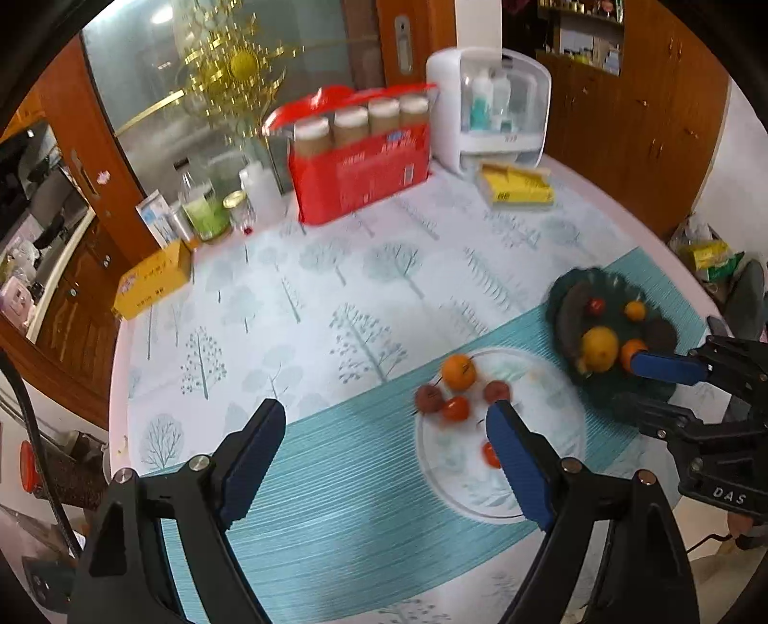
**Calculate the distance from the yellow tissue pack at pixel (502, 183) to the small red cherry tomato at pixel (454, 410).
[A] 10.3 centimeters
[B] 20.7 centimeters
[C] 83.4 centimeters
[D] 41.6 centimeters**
D

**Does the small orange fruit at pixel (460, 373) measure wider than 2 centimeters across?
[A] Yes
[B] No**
A

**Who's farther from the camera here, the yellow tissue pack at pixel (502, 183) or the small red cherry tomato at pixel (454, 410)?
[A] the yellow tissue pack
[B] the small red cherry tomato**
A

